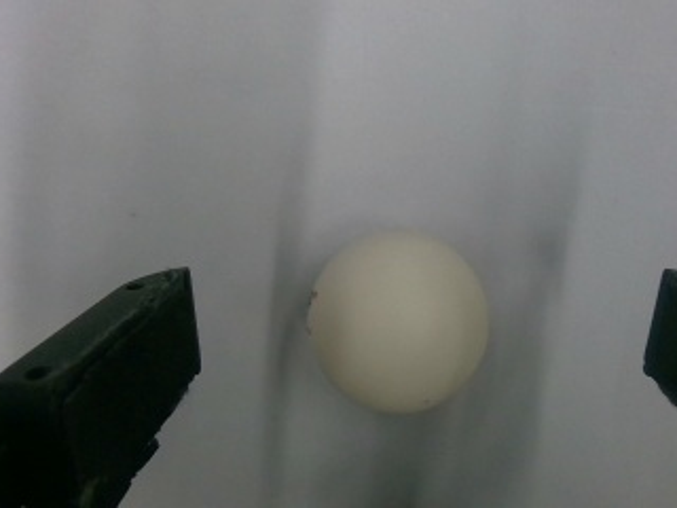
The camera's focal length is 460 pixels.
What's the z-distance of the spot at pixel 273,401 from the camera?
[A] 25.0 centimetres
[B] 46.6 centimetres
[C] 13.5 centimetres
C
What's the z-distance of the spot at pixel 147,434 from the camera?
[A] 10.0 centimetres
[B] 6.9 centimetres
B
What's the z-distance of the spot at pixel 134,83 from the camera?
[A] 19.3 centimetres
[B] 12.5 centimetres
B
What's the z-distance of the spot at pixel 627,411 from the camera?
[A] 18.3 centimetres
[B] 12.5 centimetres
B
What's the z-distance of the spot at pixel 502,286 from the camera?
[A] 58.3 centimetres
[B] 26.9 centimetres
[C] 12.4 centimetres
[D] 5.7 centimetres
C
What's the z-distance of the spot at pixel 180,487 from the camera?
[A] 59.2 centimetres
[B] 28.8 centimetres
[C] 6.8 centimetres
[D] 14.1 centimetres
D
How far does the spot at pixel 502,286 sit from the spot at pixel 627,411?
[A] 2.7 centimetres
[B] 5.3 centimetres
B
